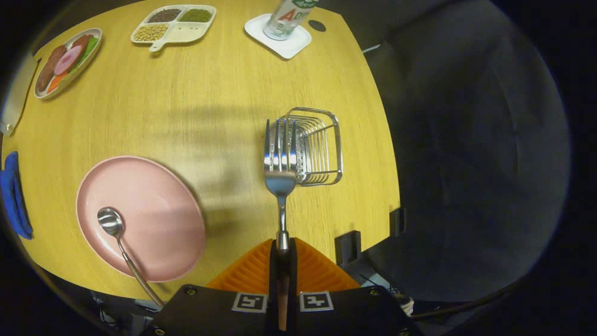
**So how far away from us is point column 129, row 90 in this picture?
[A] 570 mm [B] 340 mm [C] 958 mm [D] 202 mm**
D

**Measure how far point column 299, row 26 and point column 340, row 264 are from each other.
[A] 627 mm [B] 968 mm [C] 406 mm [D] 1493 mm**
A

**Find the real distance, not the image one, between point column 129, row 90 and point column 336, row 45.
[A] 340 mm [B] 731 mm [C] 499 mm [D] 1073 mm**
C

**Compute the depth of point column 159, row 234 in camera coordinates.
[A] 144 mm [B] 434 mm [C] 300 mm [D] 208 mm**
D

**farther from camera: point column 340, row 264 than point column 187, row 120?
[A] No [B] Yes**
B

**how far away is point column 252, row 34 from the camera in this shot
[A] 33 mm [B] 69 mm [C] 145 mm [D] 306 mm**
D

